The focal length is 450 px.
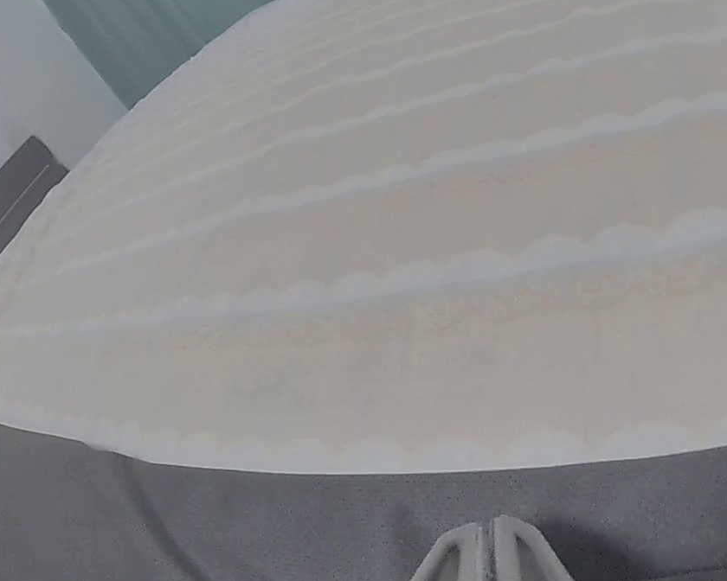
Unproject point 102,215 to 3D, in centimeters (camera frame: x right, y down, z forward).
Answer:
(-31.9, -8.8, 52.4)

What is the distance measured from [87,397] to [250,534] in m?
0.186

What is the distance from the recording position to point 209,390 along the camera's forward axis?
206mm

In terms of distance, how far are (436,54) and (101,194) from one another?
0.509m

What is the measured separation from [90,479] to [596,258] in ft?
0.808

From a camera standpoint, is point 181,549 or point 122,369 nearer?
point 181,549

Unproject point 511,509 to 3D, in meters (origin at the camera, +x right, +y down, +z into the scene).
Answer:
(0.035, 0.056, 0.102)

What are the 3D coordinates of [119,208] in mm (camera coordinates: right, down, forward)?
(-285, -92, 503)

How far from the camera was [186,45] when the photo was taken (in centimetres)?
190.0

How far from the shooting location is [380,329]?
17.5cm

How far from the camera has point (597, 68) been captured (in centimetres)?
21.6

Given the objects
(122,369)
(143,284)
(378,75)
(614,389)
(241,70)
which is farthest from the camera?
(241,70)

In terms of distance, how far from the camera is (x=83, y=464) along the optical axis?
21.0 cm

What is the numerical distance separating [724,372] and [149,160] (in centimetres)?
64.7

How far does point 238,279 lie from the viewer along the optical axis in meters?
0.252

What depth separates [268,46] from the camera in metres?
0.712

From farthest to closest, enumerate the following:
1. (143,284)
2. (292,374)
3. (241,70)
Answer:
(241,70) > (143,284) > (292,374)

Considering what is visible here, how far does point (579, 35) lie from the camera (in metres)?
0.253

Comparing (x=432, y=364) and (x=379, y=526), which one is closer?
(x=379, y=526)

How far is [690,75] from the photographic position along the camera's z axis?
17.5cm

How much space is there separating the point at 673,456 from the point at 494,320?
0.244ft

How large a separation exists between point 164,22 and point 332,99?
1.987 m

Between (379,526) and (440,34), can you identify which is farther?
(440,34)
